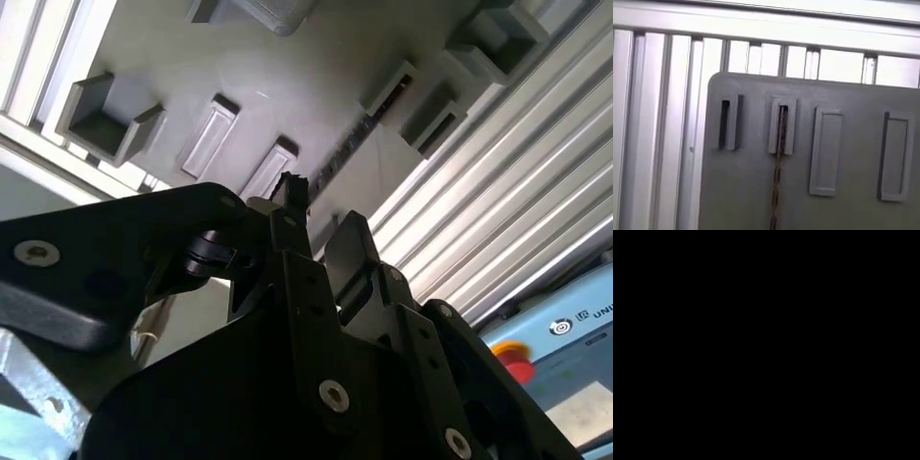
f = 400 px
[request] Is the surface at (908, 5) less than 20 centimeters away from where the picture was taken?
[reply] no
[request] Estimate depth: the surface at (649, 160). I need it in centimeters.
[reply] 28.0 centimeters or so.
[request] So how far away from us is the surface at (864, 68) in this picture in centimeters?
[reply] About 27.5 centimeters.
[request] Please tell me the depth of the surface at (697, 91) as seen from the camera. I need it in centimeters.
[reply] Roughly 28.0 centimeters.
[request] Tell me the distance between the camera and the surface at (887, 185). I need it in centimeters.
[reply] 25.9 centimeters.
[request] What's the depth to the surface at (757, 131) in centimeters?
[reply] Depth: 26.8 centimeters.
